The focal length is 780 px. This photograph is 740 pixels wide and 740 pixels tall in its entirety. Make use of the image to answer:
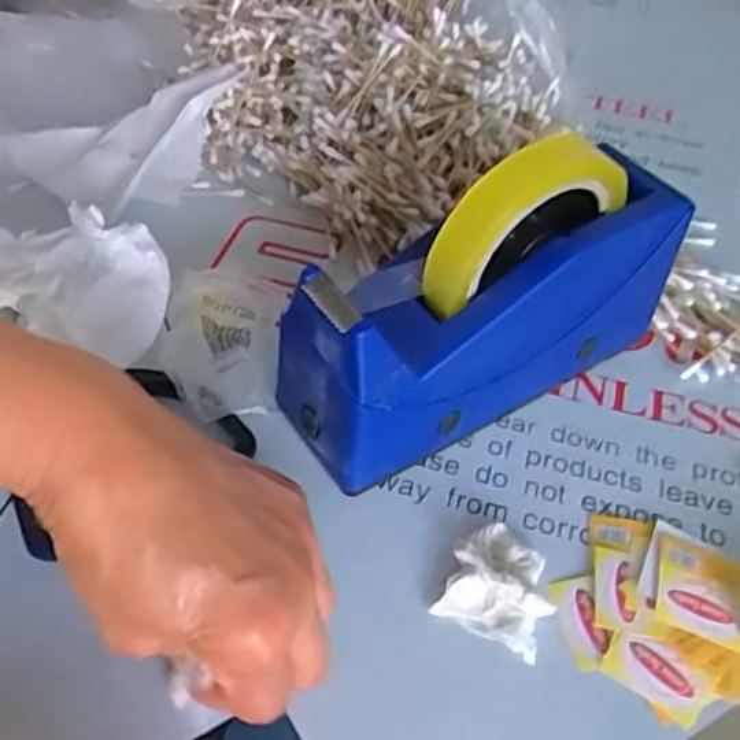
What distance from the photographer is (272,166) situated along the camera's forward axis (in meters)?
0.528

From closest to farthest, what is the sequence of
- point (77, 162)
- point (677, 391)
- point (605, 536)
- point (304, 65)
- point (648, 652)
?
point (648, 652), point (605, 536), point (677, 391), point (77, 162), point (304, 65)

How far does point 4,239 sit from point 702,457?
381 millimetres

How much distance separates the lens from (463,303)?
348 mm

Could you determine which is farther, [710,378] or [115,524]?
[710,378]

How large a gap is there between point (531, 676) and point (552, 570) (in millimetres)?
50

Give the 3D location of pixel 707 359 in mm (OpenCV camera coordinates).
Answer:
(189, -6, 435)

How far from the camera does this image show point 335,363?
325mm

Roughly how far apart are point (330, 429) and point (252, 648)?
0.124 meters

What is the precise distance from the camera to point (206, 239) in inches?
19.58

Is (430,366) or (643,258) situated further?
(643,258)

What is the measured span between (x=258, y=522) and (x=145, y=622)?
4.6 cm

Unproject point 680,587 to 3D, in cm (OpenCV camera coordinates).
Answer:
(13.6, 9.5, 34.2)

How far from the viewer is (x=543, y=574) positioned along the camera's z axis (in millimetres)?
346

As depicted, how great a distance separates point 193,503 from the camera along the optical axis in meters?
0.246

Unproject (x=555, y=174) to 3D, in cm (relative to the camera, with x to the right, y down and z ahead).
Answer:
(7.7, -8.1, 32.2)

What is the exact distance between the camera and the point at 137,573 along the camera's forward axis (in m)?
0.237

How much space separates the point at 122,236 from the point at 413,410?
0.174 m

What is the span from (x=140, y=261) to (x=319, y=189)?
0.152m

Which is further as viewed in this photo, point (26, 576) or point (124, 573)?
point (26, 576)

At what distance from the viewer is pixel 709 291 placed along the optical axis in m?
0.450

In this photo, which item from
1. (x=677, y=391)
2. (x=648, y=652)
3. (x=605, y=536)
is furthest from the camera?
(x=677, y=391)

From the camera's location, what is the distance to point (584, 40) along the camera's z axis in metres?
0.832
